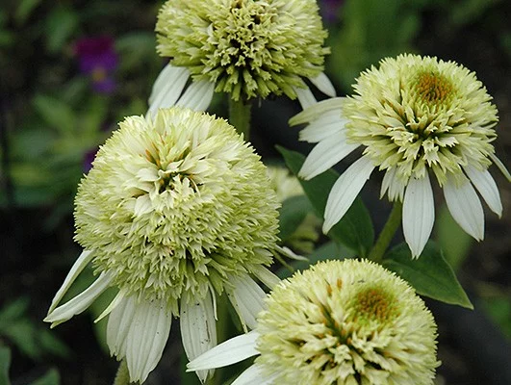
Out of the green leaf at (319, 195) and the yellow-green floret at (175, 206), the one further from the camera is the green leaf.
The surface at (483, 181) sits 387 mm from the camera.
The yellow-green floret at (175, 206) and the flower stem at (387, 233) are 88 mm apart.
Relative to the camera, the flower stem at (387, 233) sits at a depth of 408 mm.
